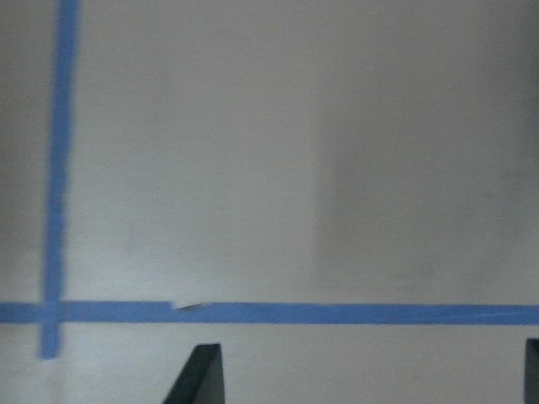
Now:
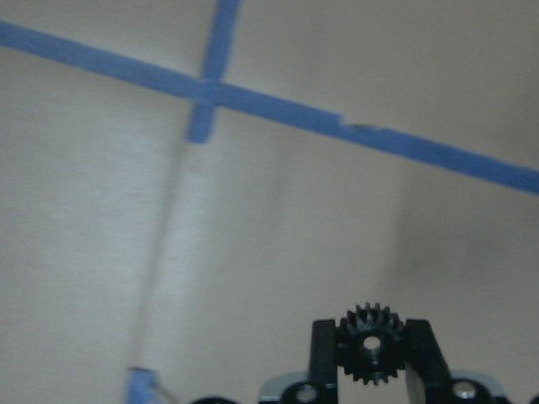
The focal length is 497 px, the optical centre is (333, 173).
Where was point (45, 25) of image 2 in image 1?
out of view
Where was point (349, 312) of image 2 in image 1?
out of view
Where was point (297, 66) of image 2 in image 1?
[123, 271]
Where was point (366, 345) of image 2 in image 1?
on the gripper
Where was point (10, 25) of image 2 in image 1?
out of view
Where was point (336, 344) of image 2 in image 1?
on the gripper
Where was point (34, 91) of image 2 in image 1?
out of view
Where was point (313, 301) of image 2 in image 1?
out of view
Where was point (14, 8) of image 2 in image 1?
out of view
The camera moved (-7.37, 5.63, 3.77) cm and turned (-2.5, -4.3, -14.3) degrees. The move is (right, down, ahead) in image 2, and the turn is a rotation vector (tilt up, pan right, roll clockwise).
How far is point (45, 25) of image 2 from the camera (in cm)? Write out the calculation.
Match in image 1: out of view, so can't triangulate
Depth by eye ≈ 20.5 cm
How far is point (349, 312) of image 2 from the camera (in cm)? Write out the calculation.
Match in image 1: out of view, so can't triangulate
Depth by eye ≈ 14.6 cm
